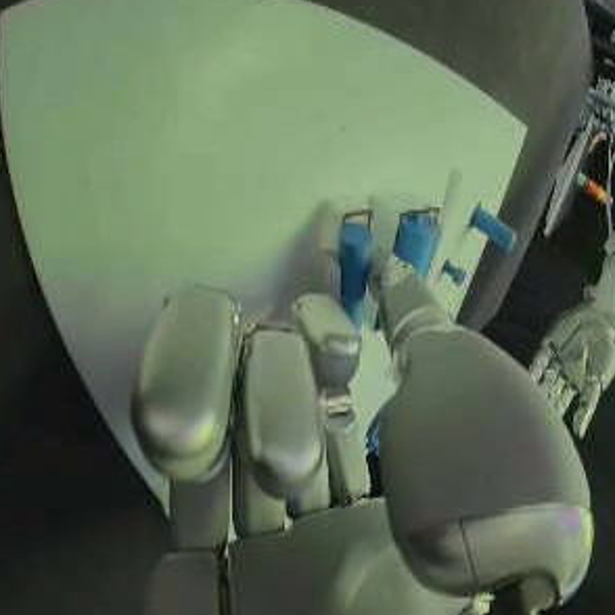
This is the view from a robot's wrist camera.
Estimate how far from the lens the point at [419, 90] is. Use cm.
12.8 centimetres
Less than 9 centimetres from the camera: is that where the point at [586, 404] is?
no
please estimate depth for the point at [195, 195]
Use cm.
9.3 centimetres
